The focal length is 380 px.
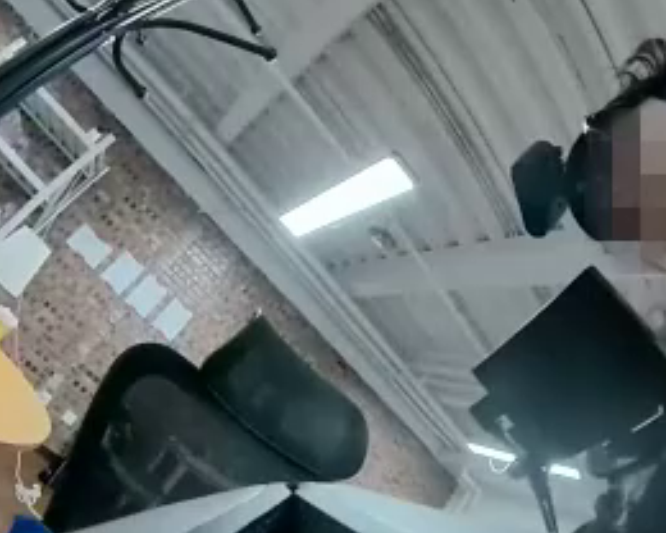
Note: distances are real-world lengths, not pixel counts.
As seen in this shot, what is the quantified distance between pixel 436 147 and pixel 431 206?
1.503ft

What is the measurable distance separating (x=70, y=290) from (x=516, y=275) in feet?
10.012

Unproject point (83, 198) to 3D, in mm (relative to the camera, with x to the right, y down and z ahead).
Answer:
(-1920, -554, 2619)

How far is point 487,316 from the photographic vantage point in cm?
302.8

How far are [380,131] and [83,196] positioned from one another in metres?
2.257

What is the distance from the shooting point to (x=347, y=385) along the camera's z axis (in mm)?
3857

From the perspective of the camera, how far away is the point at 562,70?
61.52 inches

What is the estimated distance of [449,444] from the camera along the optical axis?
14.026 ft

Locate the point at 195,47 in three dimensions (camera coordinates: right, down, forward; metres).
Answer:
(-0.999, -1.688, 2.626)

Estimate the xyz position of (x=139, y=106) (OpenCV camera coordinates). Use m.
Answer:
(-1.599, -1.384, 2.907)

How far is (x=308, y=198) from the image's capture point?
7.644 ft

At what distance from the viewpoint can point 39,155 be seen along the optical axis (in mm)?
2460

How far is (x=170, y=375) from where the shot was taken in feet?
1.556

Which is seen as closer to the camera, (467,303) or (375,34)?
(375,34)

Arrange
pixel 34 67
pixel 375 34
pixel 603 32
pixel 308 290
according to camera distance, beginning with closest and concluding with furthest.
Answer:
pixel 34 67 → pixel 603 32 → pixel 375 34 → pixel 308 290

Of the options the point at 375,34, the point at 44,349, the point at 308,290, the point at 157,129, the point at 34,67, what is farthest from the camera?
the point at 308,290

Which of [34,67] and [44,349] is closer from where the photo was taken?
[34,67]

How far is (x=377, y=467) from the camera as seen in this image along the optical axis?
3968 mm

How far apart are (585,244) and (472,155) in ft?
2.598

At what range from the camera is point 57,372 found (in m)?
2.349

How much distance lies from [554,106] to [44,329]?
3436 mm

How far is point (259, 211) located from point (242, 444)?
2.682 metres

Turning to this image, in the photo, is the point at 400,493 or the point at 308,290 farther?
the point at 400,493
